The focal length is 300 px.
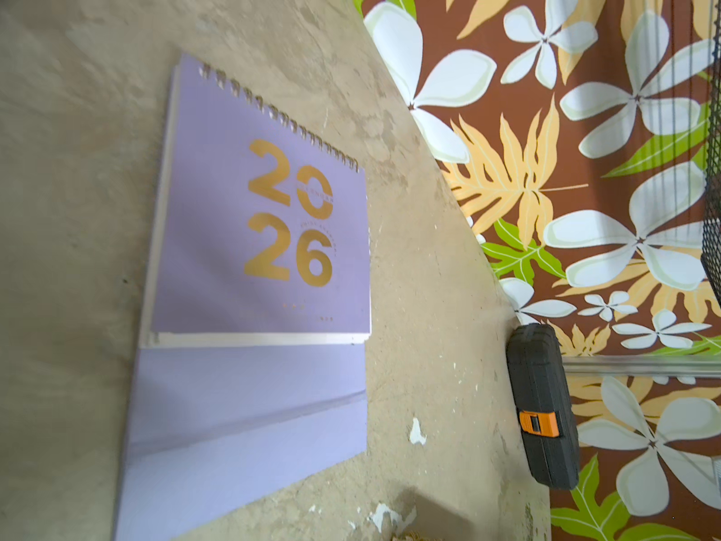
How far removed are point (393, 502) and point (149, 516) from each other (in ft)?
0.60

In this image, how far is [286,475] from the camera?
175mm

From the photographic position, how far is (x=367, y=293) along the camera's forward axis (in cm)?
24.1

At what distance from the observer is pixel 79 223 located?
0.414 ft

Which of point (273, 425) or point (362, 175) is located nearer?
point (273, 425)

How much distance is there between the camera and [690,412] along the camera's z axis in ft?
1.96

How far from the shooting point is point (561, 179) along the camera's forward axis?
1.447 ft

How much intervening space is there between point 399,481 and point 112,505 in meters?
0.20

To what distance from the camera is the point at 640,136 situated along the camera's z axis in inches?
14.59

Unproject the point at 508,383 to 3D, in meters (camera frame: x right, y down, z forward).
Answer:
(0.259, 0.184, 0.520)

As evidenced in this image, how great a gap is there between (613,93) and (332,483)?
479mm

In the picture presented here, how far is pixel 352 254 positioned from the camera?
0.770 feet

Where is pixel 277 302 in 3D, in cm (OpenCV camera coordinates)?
(-4.8, 1.7, 17.8)

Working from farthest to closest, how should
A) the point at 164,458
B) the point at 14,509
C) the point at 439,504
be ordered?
the point at 439,504 → the point at 164,458 → the point at 14,509

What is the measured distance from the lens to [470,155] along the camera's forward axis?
457 mm

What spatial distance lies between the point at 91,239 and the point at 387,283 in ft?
0.70

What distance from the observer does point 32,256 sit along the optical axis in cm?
11.4

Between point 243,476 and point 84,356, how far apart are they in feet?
0.30

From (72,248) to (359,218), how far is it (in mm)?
173

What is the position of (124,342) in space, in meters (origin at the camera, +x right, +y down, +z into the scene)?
(-0.101, 0.029, 0.132)

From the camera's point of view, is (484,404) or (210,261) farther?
(484,404)

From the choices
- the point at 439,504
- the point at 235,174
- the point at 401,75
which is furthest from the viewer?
the point at 401,75

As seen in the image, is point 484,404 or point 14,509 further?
point 484,404
